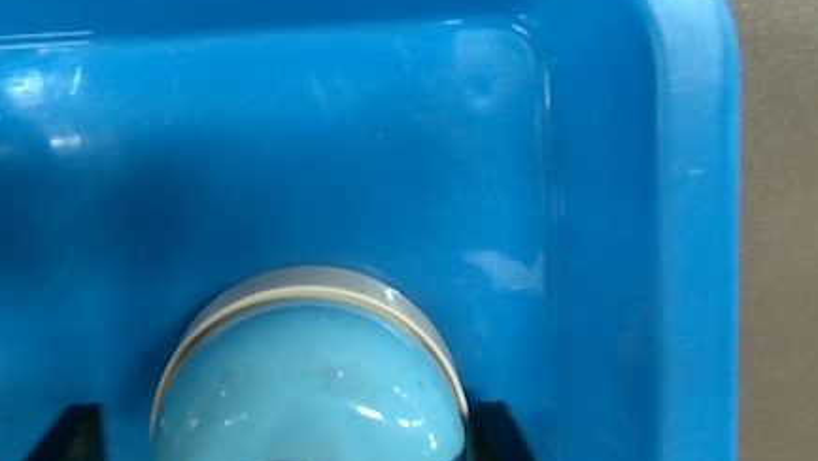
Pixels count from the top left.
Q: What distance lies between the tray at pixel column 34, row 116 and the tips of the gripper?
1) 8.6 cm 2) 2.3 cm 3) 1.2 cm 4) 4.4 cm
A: 1) 8.6 cm
